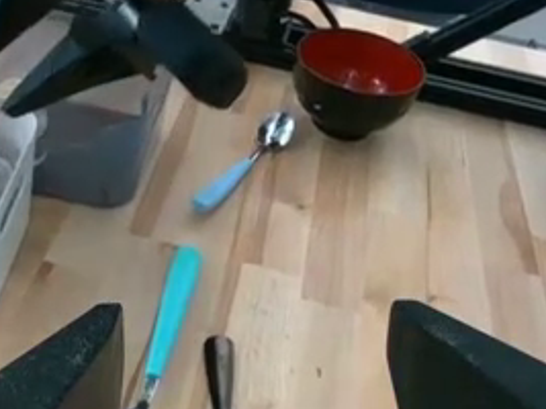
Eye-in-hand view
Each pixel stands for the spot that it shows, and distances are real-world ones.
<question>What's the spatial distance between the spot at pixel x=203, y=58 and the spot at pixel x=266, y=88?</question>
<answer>My estimate is 36.6 cm.</answer>
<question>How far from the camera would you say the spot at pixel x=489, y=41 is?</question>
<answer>81.7 cm.</answer>
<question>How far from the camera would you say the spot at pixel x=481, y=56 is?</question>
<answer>Its depth is about 78.3 cm.</answer>
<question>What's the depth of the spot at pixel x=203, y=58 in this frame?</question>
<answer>That's 29.4 cm.</answer>
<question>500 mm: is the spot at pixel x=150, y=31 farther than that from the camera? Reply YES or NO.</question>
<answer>NO</answer>
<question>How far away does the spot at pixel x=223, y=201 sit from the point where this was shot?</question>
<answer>Roughly 51.7 cm.</answer>
